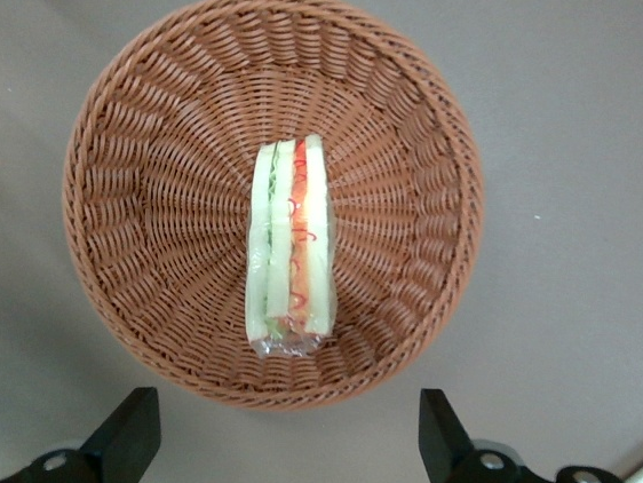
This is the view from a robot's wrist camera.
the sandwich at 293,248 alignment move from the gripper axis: left: 0.3 in; up: 1.4 in
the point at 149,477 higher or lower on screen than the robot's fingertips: lower
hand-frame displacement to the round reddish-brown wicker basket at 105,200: left: 5.9 in; up: 2.5 in; forward: 7.0 in
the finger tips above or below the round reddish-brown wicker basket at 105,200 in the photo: below
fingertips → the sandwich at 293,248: 4.8 in
